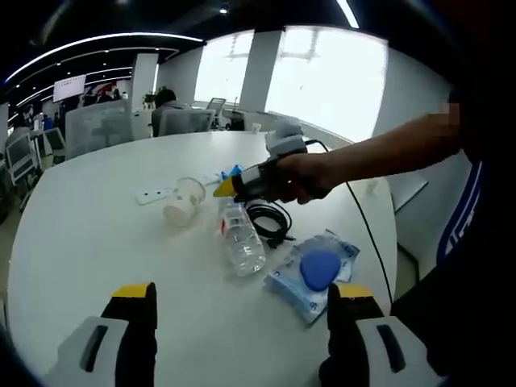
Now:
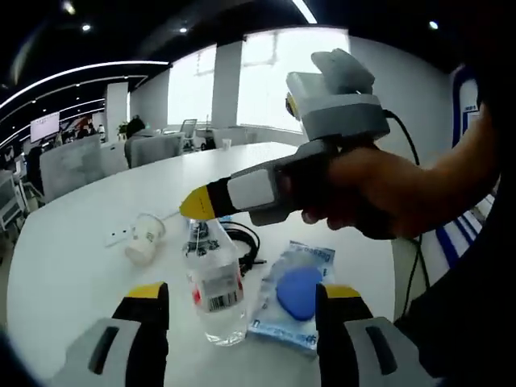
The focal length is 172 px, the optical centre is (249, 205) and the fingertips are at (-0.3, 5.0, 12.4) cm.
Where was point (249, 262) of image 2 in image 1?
[281, 236]
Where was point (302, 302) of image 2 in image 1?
[319, 277]
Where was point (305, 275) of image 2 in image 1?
[328, 259]
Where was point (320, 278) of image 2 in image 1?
[339, 266]
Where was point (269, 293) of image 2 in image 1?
[294, 258]
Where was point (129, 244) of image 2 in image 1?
[172, 204]
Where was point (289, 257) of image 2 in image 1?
[321, 239]
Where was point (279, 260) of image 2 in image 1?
[308, 241]
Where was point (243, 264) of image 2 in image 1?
[275, 238]
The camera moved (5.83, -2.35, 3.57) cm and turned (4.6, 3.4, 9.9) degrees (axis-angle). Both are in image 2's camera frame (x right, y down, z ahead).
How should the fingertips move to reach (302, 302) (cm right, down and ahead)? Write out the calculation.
Same point in image 1: (319, 277)
Lens distortion: too large to triangulate
Depth ≈ 22.3 cm
Right of the camera ≈ 8.2 cm
Down from the camera ≈ 14.8 cm
Offset = (right, down, depth) - fingertips = (8.2, 14.8, 22.3) - (-0.3, 5.0, 12.4) = (8.5, 9.8, 9.9) cm
Between the fingers? no
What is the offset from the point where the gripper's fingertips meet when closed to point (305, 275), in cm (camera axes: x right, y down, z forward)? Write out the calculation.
Same point in image 1: (328, 259)
Lens distortion: too large to triangulate
Depth ≈ 27.3 cm
Right of the camera ≈ 10.0 cm
Down from the camera ≈ 12.3 cm
Offset = (right, down, depth) - fingertips = (10.0, 12.3, 27.3) - (-0.3, 5.0, 12.4) = (10.3, 7.3, 14.9) cm
Between the fingers? no
